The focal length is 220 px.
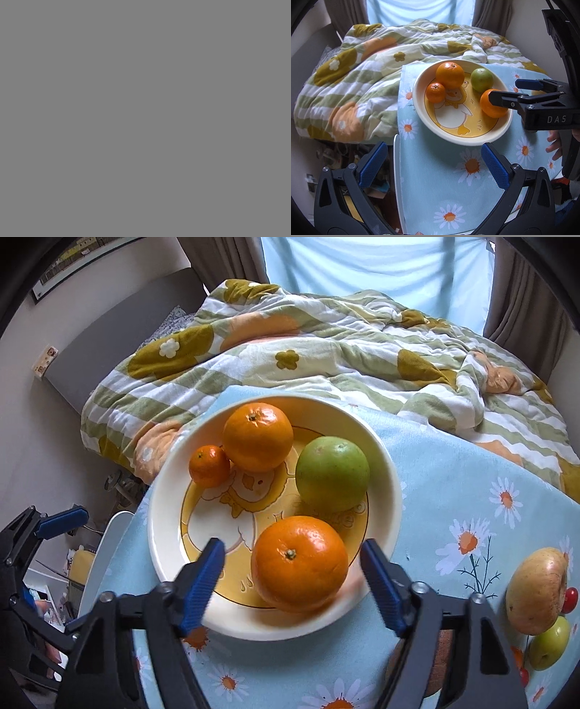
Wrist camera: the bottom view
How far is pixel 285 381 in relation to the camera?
534 mm

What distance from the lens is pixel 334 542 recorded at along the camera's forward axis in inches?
4.50

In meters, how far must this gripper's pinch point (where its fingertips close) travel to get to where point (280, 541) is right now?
0.02

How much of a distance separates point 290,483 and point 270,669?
0.499 ft

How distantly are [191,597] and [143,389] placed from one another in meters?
0.78

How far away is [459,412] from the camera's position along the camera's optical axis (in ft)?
1.07

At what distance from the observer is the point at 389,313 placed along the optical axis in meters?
0.62

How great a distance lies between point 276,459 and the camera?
0.553 feet

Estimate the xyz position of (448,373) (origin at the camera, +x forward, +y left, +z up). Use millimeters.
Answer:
(447, -444, 313)

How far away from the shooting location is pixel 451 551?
139mm

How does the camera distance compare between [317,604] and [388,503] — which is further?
[388,503]

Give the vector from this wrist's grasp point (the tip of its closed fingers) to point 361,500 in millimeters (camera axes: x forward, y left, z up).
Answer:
(20, -48, 26)

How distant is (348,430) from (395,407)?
1.098 ft

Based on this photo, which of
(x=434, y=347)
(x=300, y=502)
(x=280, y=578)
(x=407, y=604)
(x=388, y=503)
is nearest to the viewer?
(x=407, y=604)

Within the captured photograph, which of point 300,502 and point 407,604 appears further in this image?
point 300,502

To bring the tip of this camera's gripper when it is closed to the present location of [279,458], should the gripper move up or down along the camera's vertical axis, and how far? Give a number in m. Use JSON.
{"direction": "up", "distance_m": 0.057}

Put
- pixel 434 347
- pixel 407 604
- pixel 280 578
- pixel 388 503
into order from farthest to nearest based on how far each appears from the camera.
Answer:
pixel 434 347 → pixel 388 503 → pixel 280 578 → pixel 407 604

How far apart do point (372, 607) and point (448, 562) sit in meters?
0.07

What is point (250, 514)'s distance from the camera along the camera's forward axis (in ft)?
0.58

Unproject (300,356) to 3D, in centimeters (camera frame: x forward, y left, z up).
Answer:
(51.9, -2.7, 34.0)

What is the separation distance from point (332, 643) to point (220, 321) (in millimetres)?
827

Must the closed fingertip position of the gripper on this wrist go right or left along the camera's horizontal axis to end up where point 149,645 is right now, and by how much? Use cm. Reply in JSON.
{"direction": "left", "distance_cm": 4.4}

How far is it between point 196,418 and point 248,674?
58.2 centimetres

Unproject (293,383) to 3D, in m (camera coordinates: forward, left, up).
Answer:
(0.525, -0.008, 0.258)

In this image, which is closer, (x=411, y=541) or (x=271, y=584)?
(x=271, y=584)

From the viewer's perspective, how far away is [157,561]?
141 millimetres

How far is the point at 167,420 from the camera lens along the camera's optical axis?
555 mm
